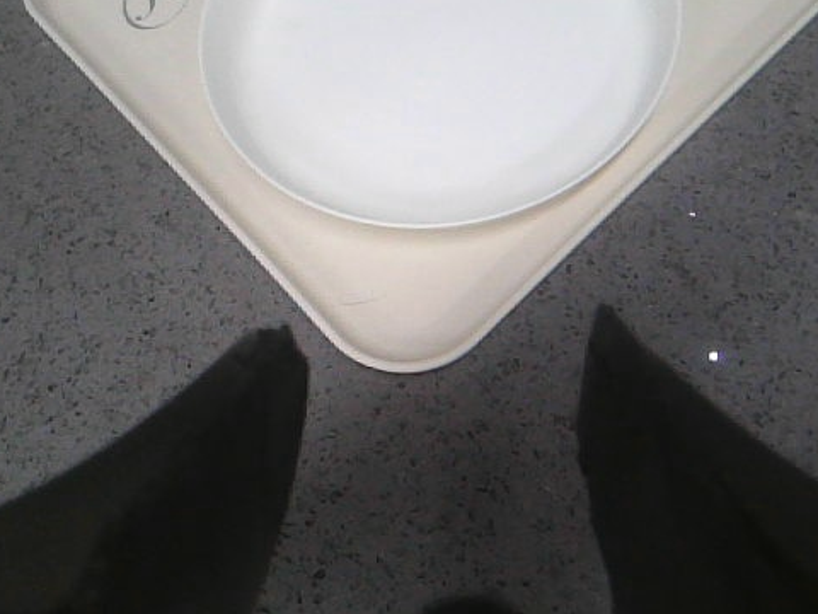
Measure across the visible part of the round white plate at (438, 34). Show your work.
True size ≈ 18.5 cm
Opposite edges: (201, 32), (677, 32)
Apparent size = 677 - 201 = 476 px
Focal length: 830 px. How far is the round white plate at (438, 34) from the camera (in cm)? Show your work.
Depth = focal length * true size / apparent size = 830 * 18.5 / 476 = 32.3 cm
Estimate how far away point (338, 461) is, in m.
0.27
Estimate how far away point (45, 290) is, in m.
0.31
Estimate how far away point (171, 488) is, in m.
0.08
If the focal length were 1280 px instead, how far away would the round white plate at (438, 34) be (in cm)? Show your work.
Depth = focal length * true size / apparent size = 1280 * 18.5 / 476 = 49.7 cm
